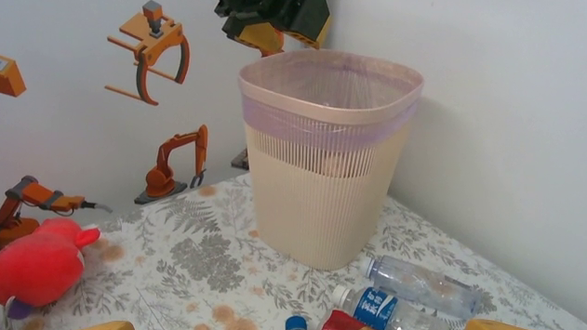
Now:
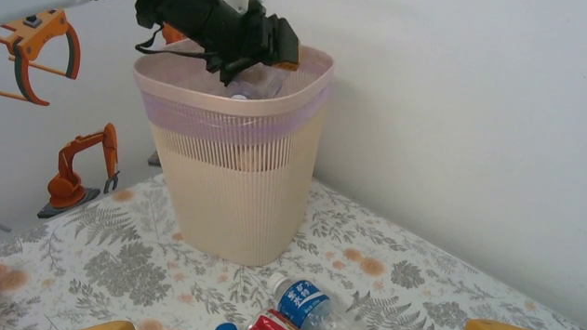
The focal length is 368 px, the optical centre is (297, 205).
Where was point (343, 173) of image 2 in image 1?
[417, 191]
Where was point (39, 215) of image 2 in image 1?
[135, 201]
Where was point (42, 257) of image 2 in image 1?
[136, 236]
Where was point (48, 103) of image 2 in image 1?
[158, 103]
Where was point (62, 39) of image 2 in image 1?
[177, 49]
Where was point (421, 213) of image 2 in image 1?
[498, 239]
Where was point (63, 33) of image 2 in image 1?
[178, 44]
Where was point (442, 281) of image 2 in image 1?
[516, 311]
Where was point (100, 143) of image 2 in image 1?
[193, 142]
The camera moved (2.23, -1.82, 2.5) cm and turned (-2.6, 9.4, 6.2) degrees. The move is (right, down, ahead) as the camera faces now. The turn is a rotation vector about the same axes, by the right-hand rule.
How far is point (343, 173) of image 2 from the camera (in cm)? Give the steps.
Match in image 1: (417, 191)
Lens distortion: small
With the camera's turn undone = (417, 191) rotated by (2.6, -9.4, -6.2) degrees = (350, 166)
Parallax in x = 350 - 343 = 7 px, too small to triangulate
Estimated depth ≈ 83.4 cm
